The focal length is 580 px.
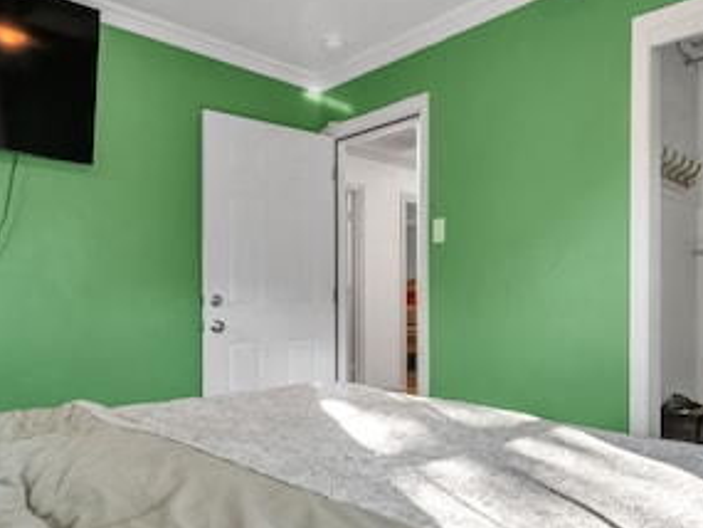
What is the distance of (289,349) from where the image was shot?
355cm

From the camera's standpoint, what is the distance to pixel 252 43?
352cm

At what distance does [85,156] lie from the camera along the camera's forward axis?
118 inches

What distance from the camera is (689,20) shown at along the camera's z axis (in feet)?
7.03

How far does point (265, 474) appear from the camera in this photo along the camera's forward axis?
1.11 meters

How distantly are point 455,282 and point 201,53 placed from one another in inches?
75.3

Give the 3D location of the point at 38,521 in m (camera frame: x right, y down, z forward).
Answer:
(-0.44, 0.38, 0.87)

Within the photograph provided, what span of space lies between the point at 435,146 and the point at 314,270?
110cm

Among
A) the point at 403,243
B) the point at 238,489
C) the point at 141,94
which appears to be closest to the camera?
the point at 238,489

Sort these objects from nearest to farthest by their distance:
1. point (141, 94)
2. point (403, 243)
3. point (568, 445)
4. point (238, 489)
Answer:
1. point (238, 489)
2. point (568, 445)
3. point (141, 94)
4. point (403, 243)

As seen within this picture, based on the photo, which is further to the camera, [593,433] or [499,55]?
[499,55]

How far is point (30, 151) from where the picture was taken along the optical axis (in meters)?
2.90

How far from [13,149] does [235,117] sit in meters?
1.11

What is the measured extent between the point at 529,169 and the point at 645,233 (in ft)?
2.21

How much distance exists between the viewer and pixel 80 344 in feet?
9.95

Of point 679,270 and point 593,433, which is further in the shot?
point 679,270

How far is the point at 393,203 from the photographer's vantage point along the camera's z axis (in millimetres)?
5651

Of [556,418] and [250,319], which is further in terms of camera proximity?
[250,319]

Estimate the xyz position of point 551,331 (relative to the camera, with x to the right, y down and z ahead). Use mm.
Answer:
(945, 323, 2548)

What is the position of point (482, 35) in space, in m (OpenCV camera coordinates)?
(0.69, -1.13, 2.95)

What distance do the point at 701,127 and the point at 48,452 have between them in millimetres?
3412

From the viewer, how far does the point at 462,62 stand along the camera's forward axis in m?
3.04

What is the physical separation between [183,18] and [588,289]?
2483mm
